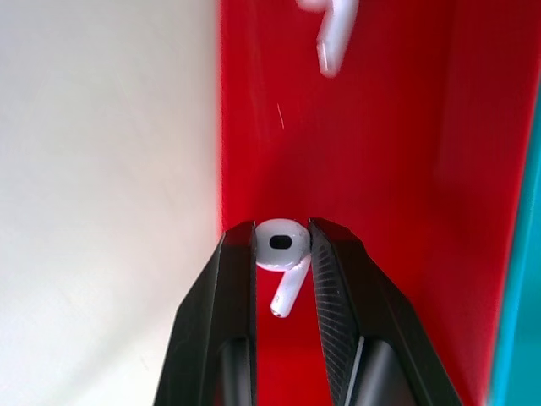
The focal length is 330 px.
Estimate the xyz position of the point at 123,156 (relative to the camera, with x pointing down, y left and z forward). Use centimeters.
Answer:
(-1.6, 4.9, 11.4)

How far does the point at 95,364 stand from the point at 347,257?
112 millimetres

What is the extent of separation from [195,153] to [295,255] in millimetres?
49

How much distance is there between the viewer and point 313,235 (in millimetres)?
97

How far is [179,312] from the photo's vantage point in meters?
0.064

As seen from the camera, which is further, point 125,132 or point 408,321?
point 125,132

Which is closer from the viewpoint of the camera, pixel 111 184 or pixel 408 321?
pixel 408 321

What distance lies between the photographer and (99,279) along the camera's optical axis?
0.122 meters

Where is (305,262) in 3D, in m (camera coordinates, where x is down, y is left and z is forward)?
(0.018, -0.012, 0.102)

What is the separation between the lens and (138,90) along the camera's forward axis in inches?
4.34

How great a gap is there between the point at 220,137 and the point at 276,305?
5.9 centimetres

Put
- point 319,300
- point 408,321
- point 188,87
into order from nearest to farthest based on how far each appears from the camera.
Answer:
point 408,321
point 319,300
point 188,87

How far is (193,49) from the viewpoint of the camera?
0.108 meters

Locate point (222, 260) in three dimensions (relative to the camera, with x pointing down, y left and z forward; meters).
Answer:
(0.012, 0.009, 0.072)

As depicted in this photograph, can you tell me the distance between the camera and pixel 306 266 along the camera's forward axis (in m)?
0.104

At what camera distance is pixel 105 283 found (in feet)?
0.401

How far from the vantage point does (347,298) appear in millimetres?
64

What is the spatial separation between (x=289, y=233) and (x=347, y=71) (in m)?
0.057

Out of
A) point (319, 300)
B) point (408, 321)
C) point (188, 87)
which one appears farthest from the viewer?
point (188, 87)

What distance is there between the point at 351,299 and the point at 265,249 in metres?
0.037

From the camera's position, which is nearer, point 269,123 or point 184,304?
point 184,304

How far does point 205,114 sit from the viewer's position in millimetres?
112

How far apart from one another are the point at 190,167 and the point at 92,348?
0.262ft
